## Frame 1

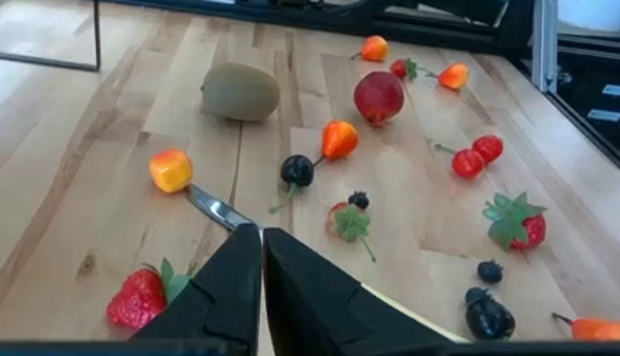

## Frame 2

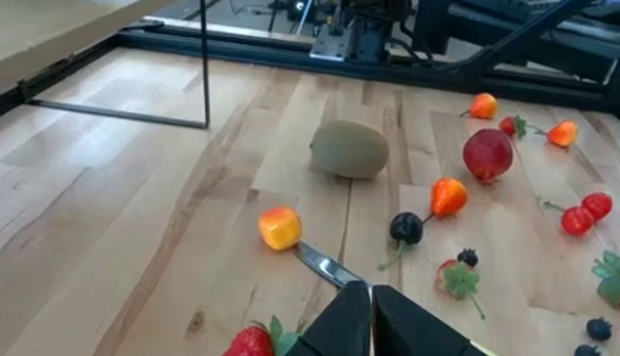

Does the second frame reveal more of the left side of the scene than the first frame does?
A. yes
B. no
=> A
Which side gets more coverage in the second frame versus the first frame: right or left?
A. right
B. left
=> B
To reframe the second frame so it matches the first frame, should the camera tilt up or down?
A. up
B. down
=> B
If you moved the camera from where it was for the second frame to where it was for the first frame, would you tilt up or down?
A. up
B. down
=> B
